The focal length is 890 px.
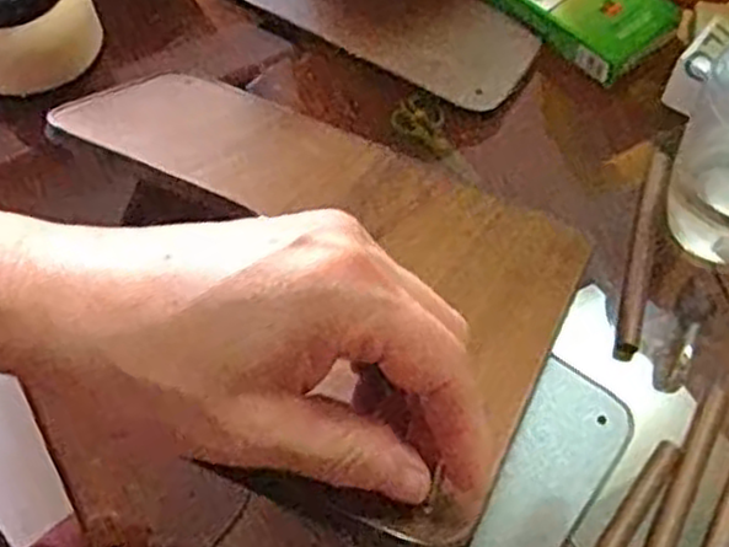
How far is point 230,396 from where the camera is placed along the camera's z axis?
232 mm

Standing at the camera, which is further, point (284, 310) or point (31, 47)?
point (31, 47)

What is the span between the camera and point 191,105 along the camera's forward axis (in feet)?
1.672

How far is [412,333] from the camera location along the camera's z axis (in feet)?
0.783

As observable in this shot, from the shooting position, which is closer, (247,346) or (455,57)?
(247,346)

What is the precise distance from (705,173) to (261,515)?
0.958ft

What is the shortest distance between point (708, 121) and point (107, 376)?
0.365 metres

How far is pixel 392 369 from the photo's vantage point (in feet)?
0.799

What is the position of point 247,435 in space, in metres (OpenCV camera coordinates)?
(-0.030, 0.042, 0.237)

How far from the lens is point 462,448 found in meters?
0.256

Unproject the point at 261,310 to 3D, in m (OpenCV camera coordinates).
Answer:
(-0.026, 0.009, 0.228)

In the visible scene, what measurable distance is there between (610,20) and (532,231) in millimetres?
166

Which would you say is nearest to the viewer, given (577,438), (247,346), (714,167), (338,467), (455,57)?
(247,346)

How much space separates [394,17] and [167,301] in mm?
397

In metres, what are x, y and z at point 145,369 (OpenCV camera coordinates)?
(-0.054, 0.023, 0.228)

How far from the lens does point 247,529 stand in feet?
1.342

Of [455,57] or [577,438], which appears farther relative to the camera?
[455,57]

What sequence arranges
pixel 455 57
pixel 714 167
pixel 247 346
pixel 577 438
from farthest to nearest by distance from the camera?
1. pixel 455 57
2. pixel 714 167
3. pixel 577 438
4. pixel 247 346

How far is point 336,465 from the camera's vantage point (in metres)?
0.252

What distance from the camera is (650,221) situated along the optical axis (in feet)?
1.600

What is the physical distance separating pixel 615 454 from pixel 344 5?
0.333 meters

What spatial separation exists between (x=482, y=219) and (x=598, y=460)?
13.5cm

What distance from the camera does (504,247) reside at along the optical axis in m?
0.448
